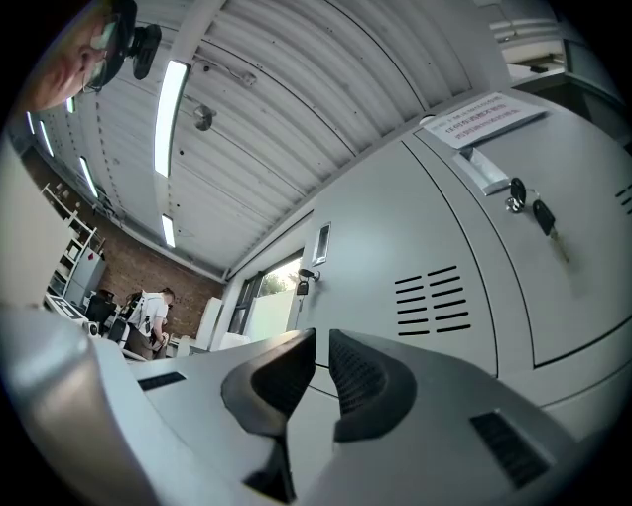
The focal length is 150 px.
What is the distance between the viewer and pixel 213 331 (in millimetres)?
2841

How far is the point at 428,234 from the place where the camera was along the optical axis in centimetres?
14.7

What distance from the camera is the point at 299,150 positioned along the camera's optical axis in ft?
4.228

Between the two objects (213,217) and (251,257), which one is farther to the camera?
(251,257)

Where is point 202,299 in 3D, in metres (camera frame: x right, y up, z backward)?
(-3.287, -1.319, -3.645)

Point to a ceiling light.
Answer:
[170, 93]

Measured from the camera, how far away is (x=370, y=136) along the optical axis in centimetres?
107.9

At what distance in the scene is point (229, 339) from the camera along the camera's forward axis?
1.180 meters

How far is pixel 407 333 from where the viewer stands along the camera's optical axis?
117 millimetres

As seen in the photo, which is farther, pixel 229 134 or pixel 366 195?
pixel 229 134

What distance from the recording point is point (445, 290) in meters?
0.109

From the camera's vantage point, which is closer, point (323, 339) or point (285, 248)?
point (323, 339)

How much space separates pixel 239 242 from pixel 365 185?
3.015m

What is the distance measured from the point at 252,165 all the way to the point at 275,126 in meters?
0.515

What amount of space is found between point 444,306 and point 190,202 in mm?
3064

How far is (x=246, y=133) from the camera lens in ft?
3.830

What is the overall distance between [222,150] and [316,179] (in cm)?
109.8

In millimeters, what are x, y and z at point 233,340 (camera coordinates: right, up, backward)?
(-782, -826, -1190)
